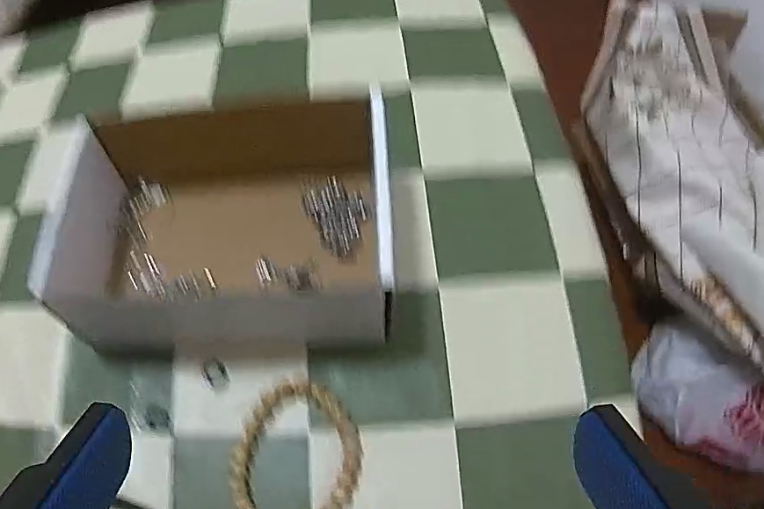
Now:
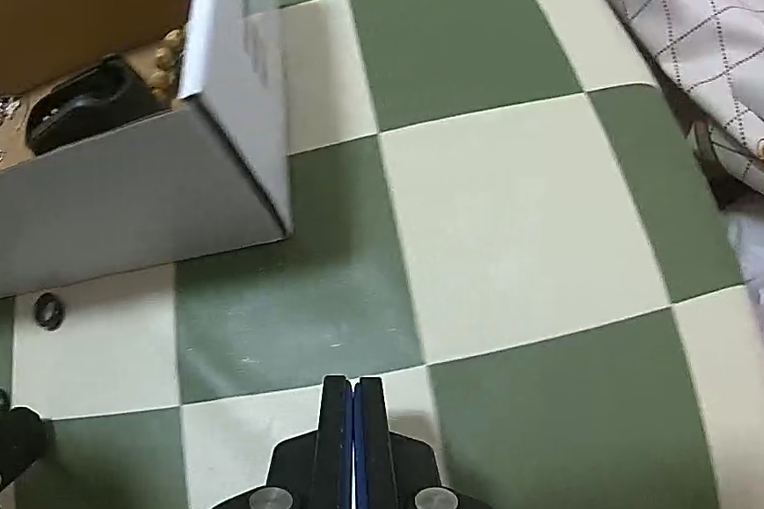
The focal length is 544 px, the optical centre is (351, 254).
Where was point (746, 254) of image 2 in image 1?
[672, 362]
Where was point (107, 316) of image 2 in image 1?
[257, 378]
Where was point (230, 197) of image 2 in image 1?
[367, 327]
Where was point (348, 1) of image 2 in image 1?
[424, 180]
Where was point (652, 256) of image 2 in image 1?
[583, 386]
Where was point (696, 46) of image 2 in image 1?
[659, 194]
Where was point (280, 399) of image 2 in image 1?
[373, 439]
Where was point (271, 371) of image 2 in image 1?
[369, 423]
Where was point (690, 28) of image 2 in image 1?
[657, 178]
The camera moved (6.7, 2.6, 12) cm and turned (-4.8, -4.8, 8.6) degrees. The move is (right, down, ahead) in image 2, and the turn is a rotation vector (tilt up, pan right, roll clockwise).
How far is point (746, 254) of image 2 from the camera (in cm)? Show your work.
Match in image 1: (672, 362)
Lens distortion: too large to triangulate
Depth ≈ 46.8 cm
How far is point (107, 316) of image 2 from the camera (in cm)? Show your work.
Match in image 1: (257, 378)
Lens distortion: too large to triangulate
Depth ≈ 17.4 cm
